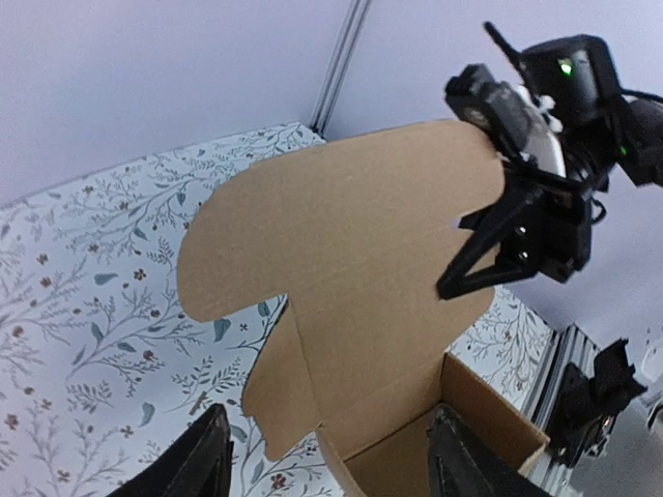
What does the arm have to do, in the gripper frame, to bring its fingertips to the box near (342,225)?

right: 0.5 centimetres, up: 3.0 centimetres and forward: 7.9 centimetres

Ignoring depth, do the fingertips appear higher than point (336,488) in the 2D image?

yep

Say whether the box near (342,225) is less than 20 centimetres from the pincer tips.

yep

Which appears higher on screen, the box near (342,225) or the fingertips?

the box near (342,225)

